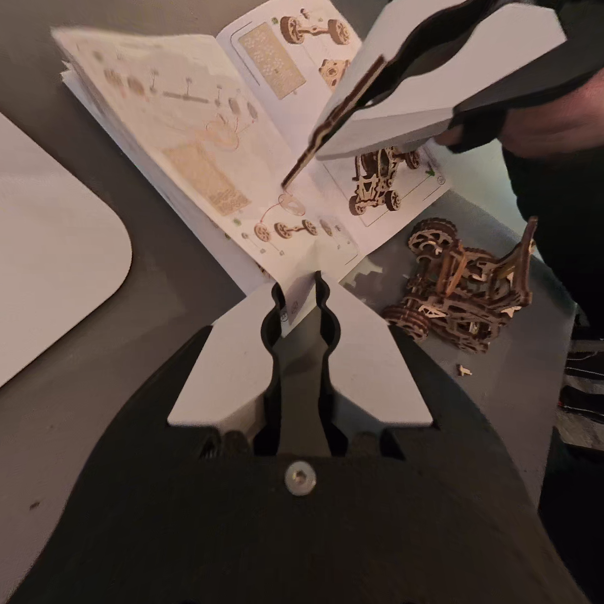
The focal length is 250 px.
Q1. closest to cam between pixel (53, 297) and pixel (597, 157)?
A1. Pixel (53, 297)

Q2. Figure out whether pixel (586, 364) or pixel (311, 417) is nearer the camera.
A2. Pixel (311, 417)

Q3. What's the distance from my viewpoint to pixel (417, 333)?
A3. About 16.6 cm

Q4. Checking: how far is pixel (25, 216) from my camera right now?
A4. About 10.4 cm

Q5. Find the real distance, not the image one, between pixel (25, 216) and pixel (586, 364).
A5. About 228.1 cm

